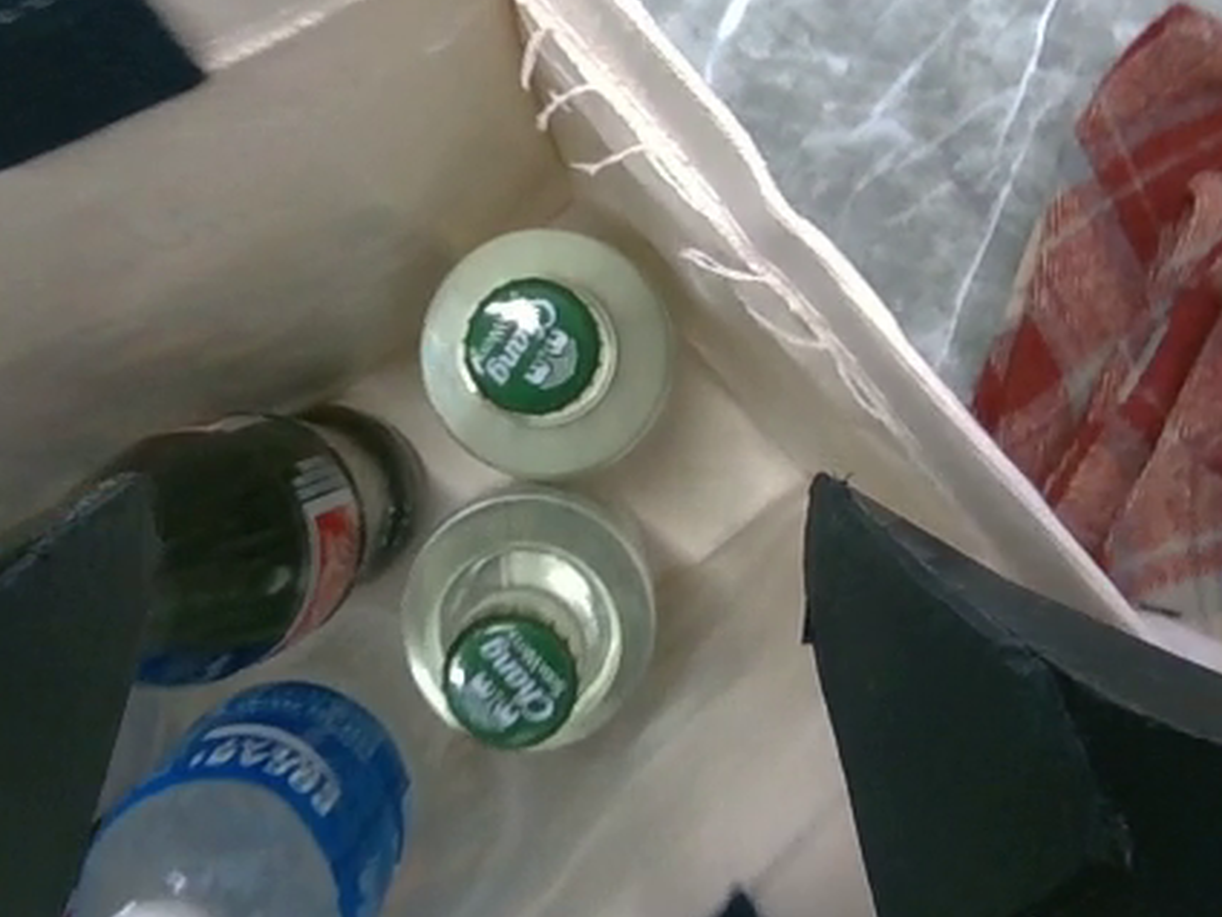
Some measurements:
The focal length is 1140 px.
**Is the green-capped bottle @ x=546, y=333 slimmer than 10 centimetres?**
Yes.

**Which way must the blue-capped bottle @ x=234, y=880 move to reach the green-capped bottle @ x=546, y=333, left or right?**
Right.

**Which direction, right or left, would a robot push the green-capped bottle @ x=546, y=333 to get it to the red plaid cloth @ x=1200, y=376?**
Right.

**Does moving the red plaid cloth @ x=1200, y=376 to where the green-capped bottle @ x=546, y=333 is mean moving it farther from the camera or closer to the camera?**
Closer.

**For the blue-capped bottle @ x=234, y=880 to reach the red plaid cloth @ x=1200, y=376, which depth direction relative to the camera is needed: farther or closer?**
Farther.

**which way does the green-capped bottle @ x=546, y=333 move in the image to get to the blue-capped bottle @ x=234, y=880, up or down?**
Down.

